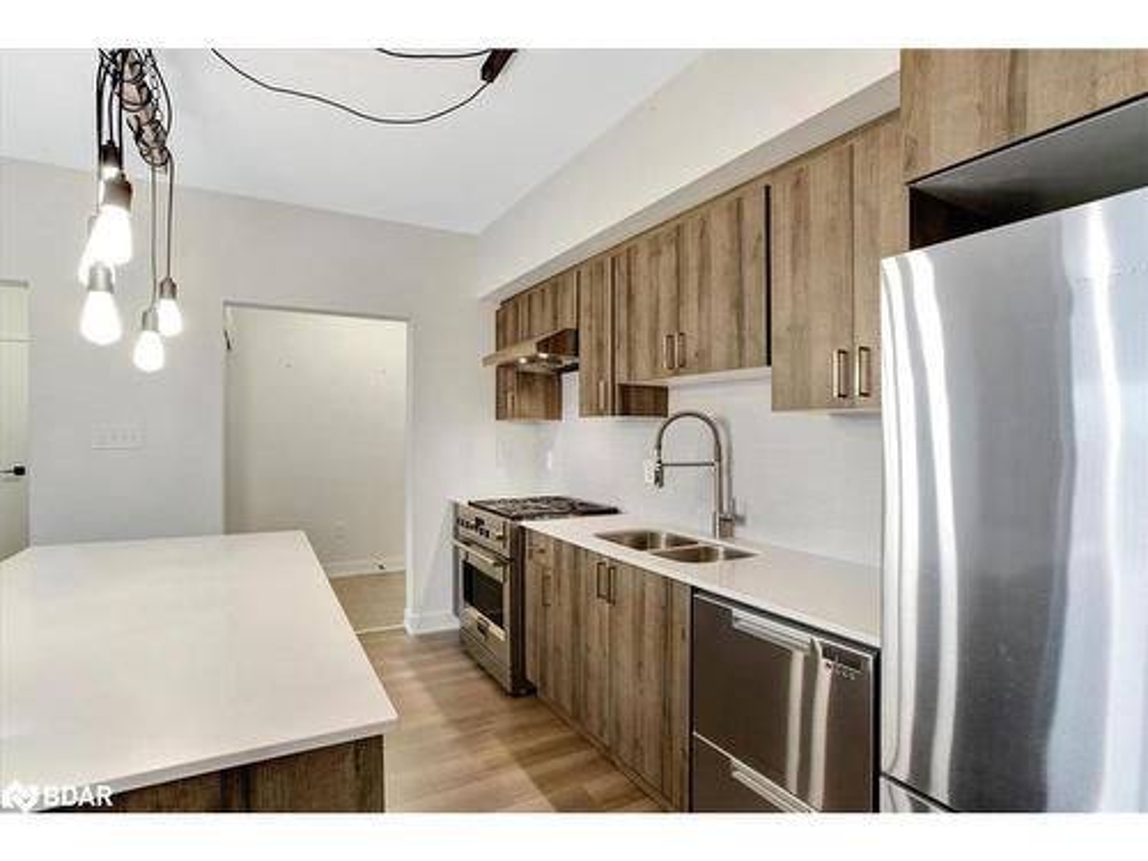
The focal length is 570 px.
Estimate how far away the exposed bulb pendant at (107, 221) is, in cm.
123.7
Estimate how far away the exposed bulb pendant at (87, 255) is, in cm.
131.4
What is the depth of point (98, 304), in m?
1.372
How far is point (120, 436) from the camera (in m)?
2.982
